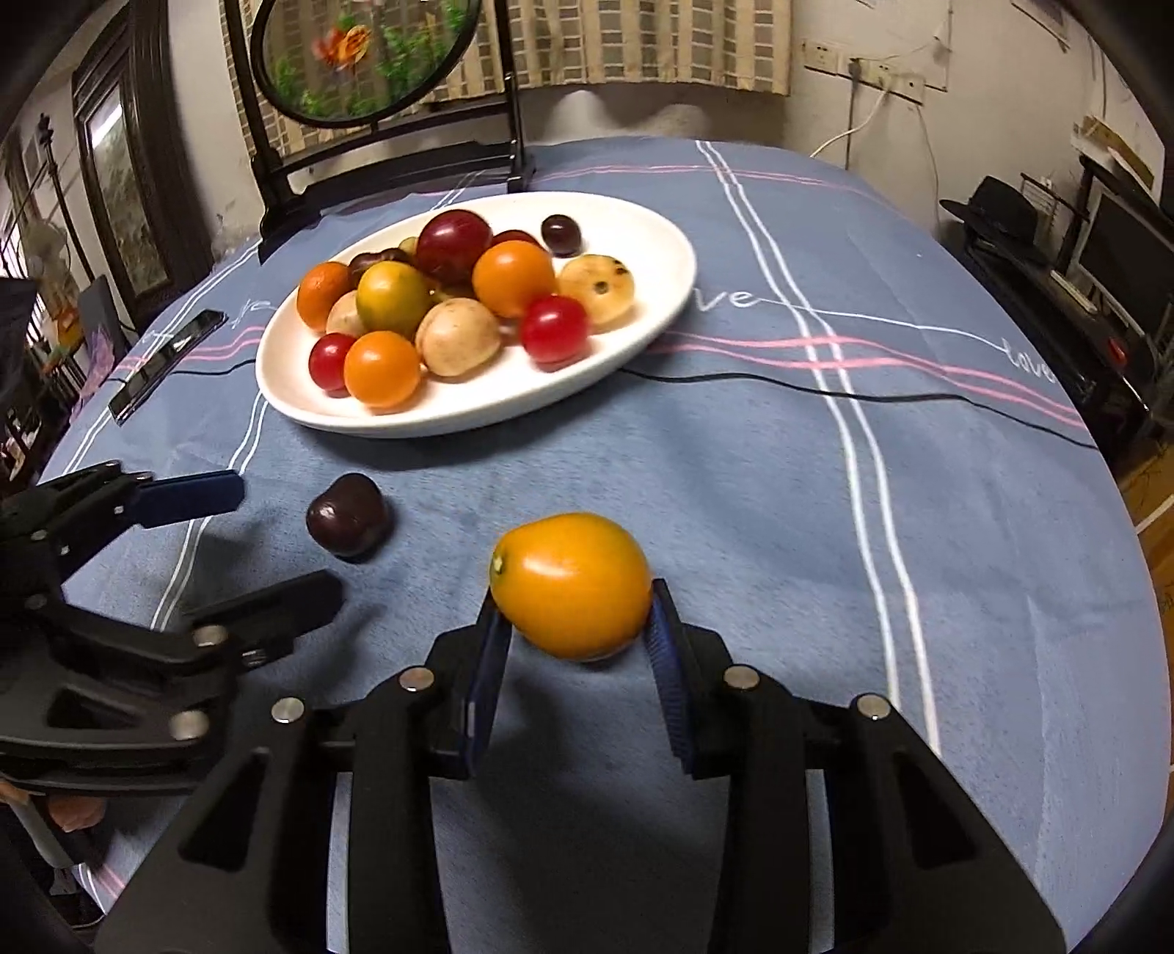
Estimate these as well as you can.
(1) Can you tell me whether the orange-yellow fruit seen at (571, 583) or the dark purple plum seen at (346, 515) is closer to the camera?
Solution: the orange-yellow fruit
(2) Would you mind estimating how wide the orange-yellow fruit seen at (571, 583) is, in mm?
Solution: Maybe 36 mm.
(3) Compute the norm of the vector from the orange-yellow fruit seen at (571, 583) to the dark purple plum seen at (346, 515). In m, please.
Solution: Around 0.09 m.
